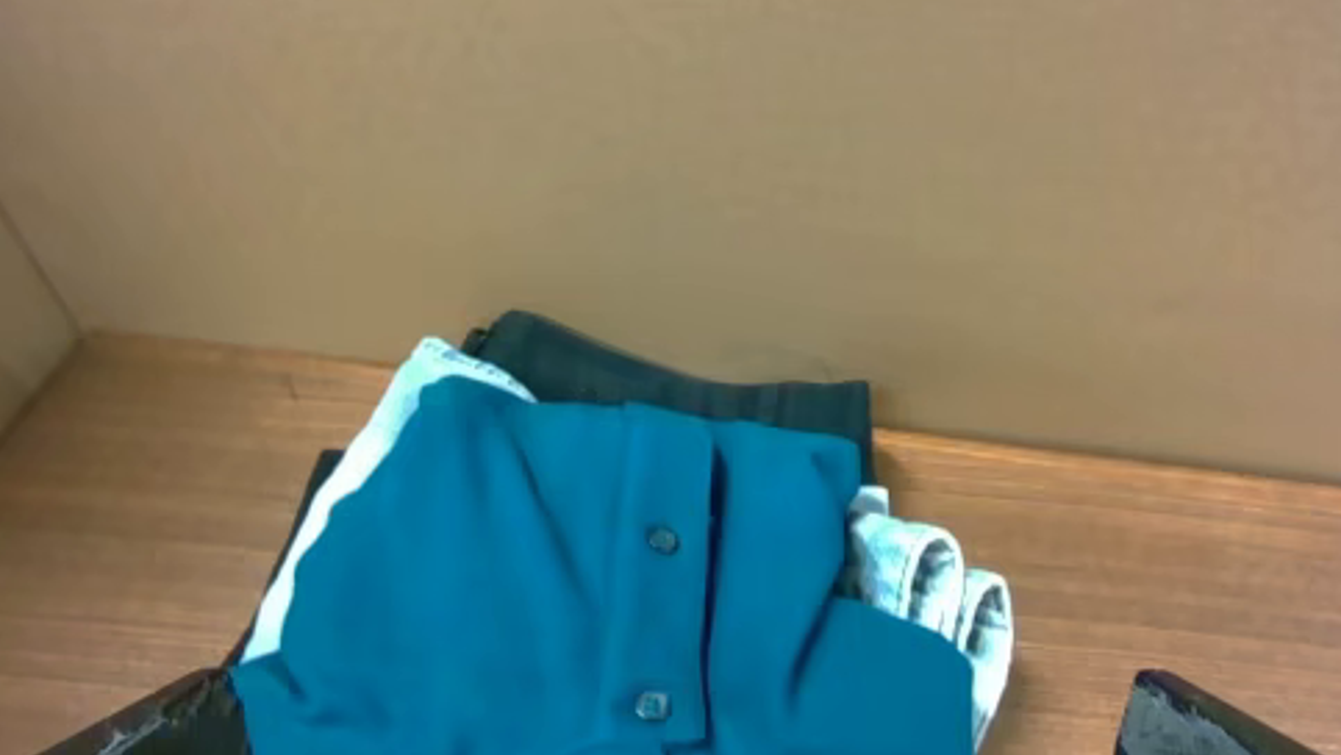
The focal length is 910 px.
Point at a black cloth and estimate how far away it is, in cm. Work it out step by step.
Location: (567, 367)
Endpoints: (471, 333), (870, 433)
Apparent size = sqrt((870 - 471)**2 + (433 - 333)**2) = 411 px
True size ~ 21.1 cm
Distance = focal length * true size / apparent size = 910 * 21.1 / 411 = 46.7 cm
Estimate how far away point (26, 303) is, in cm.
51.1
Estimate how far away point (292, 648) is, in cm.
30.4
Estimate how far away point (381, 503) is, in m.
0.316
